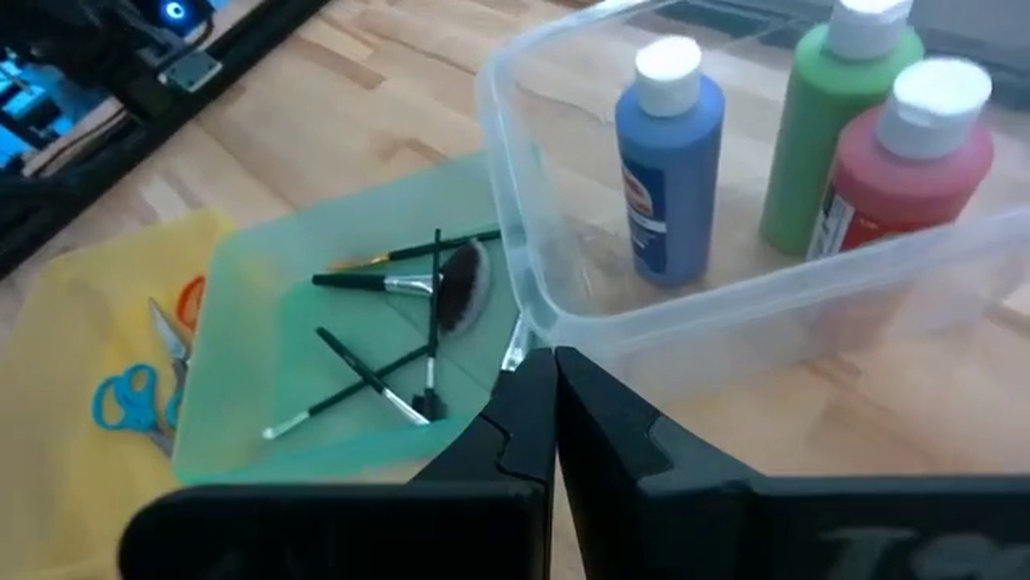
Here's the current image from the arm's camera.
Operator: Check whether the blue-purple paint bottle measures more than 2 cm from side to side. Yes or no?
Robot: yes
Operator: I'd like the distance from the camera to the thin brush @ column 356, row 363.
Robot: 37.4 cm
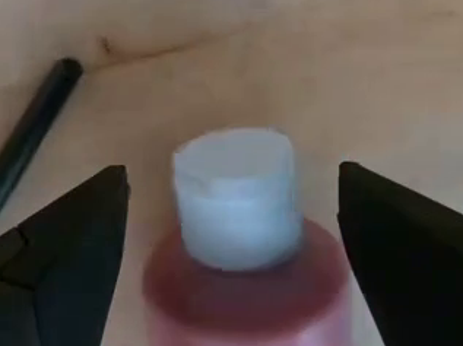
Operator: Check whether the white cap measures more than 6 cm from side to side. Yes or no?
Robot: no
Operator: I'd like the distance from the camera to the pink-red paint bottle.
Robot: 10.5 cm
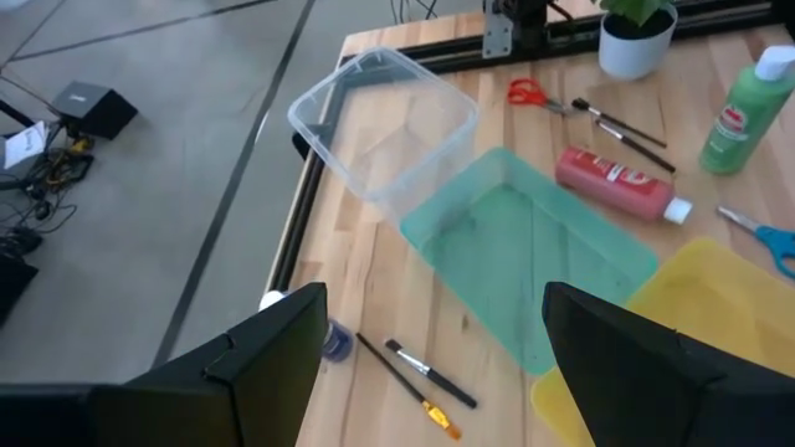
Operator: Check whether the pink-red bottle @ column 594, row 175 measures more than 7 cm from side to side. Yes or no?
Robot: no
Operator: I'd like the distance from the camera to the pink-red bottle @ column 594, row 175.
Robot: 51.4 cm
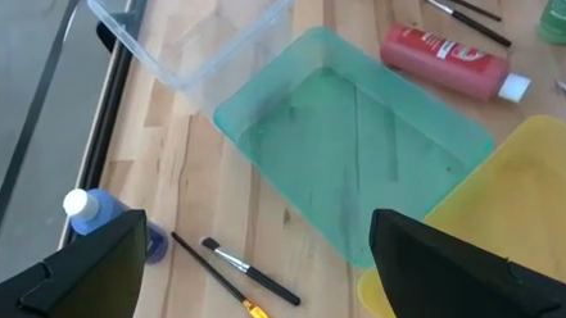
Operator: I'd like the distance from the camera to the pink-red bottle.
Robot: 46.0 cm
